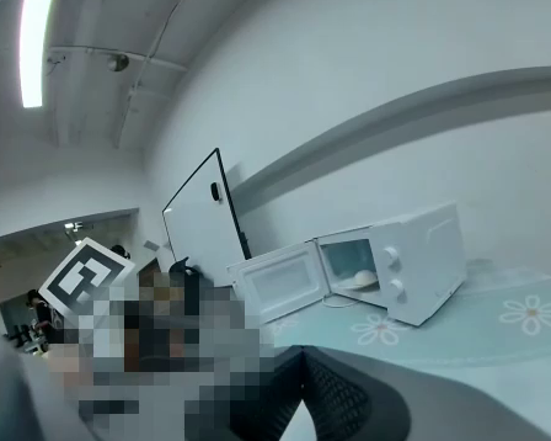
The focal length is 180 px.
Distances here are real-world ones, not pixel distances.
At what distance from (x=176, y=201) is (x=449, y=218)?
1.904 metres

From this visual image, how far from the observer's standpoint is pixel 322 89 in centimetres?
86.7

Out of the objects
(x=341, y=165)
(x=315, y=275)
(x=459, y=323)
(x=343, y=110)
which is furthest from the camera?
(x=341, y=165)

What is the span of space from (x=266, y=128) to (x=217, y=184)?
46.5cm

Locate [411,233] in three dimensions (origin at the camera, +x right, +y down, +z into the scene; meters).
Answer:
(0.280, 0.019, 0.326)

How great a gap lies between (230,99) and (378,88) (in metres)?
1.050

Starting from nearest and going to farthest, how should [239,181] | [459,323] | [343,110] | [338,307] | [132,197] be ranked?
[459,323] → [338,307] → [343,110] → [239,181] → [132,197]

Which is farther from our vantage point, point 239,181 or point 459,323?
point 239,181

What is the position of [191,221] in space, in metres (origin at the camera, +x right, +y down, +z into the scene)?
(-0.700, -0.007, 1.516)

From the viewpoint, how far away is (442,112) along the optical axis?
63.4 centimetres

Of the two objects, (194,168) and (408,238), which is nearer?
(408,238)

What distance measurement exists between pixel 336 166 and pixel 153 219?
273.7 cm

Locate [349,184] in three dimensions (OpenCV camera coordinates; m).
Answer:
(0.402, -0.208, 0.972)

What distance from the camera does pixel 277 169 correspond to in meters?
1.216

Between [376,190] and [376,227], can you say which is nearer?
[376,227]

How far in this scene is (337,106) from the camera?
32.54 inches

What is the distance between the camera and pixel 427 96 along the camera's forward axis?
61.8 centimetres

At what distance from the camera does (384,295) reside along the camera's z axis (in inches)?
15.39

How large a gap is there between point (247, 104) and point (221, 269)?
1.155m

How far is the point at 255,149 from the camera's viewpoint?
119.0 centimetres

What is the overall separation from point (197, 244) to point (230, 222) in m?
0.517

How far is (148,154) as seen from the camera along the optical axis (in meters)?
2.661

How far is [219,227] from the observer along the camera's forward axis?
1.255 m
